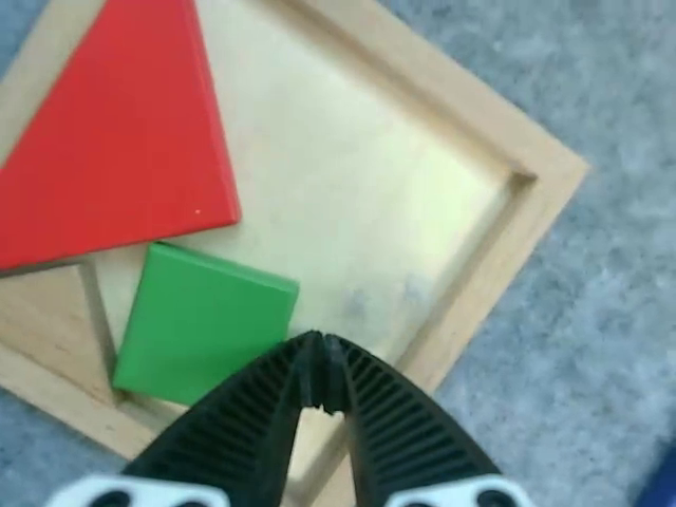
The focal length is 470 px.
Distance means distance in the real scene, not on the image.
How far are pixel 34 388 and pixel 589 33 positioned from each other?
156 millimetres

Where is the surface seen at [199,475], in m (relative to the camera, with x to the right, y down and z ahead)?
(-0.025, 0.036, 0.079)

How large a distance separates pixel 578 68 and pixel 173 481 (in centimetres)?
12.2

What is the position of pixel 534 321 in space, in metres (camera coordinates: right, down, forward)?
(0.046, 0.017, 0.120)

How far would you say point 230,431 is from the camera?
0.088m

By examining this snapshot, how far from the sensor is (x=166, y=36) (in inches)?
4.08

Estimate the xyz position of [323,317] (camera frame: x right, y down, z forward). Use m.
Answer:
(-0.007, 0.016, 0.121)

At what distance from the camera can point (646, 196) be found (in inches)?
4.67

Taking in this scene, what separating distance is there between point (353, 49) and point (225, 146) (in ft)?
0.122

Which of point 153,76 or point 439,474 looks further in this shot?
point 153,76

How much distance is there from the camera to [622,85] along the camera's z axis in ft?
0.379

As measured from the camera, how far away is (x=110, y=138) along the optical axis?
0.105 m

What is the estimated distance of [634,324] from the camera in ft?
0.401

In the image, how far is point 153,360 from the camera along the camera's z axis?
0.368 ft

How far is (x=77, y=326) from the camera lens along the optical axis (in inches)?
4.37

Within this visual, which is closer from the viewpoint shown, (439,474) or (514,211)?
(439,474)

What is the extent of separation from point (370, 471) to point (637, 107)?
0.343 feet

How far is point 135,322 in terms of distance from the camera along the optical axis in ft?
0.363

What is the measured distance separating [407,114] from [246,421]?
0.077m

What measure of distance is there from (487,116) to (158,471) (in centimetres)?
9.8
